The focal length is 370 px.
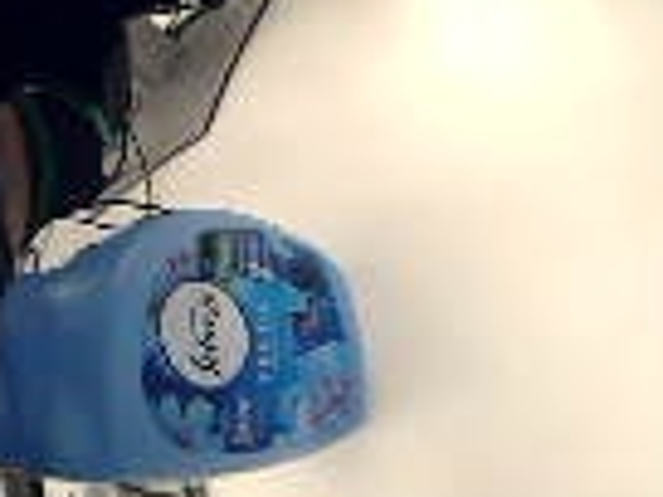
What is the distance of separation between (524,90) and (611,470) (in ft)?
0.57

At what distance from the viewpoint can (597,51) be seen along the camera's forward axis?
0.470 feet

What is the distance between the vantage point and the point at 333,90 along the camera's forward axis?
8.95 inches

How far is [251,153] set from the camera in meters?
0.25

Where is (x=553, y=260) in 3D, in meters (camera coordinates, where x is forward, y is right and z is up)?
(0.126, 0.084, -0.001)

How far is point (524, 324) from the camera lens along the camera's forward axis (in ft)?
0.42

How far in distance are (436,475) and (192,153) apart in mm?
274

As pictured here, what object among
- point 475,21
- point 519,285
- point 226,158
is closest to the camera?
point 519,285

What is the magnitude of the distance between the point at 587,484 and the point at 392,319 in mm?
109

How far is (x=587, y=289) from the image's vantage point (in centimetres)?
11.5

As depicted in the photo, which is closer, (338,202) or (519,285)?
(519,285)

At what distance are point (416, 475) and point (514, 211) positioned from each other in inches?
4.81

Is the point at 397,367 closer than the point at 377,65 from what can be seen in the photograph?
Yes

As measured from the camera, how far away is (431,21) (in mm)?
207

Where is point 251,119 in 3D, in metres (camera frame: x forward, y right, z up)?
(0.263, -0.058, 0.087)

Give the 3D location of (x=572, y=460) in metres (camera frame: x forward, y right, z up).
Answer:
(0.099, 0.084, -0.077)

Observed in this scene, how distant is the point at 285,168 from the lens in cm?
22.8

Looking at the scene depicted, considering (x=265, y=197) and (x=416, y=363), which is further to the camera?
(x=265, y=197)

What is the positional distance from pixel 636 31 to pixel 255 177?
0.731ft

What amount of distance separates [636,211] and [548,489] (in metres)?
0.12

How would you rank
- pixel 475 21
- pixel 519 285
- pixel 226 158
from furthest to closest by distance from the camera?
pixel 226 158 → pixel 475 21 → pixel 519 285

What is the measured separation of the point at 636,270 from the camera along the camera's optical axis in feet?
0.34

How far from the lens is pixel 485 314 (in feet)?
0.45
